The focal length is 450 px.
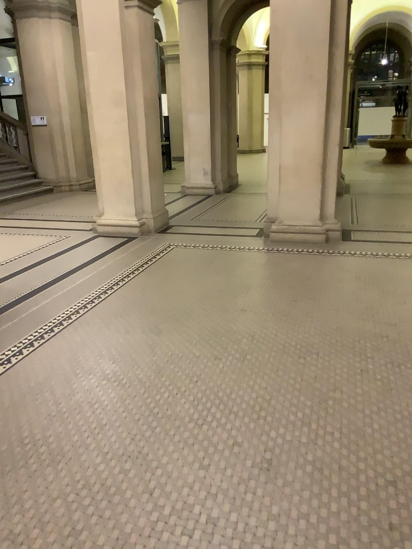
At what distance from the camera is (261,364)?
3008 mm

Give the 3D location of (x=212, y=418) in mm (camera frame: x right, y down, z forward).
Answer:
(40, 818, 2484)

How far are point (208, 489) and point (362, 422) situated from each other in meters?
0.93

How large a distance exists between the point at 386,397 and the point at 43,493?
1873mm

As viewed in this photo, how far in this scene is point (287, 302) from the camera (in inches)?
158

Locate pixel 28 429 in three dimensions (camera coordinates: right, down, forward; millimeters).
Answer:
(-949, 860, 2436)

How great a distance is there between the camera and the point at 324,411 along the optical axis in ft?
8.22

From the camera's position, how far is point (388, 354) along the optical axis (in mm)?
3090

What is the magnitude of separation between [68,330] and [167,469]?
1796 mm

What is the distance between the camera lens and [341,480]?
2.03m

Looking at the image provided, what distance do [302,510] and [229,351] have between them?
139 centimetres

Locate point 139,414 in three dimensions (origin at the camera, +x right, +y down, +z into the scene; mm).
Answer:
(-366, 811, 2535)

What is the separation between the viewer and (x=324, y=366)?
296 cm

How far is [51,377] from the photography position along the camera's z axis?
293 centimetres

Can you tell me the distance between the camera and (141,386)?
281cm

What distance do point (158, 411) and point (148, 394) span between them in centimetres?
19

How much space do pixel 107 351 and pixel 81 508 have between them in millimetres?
1402

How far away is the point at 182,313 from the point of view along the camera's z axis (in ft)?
12.7
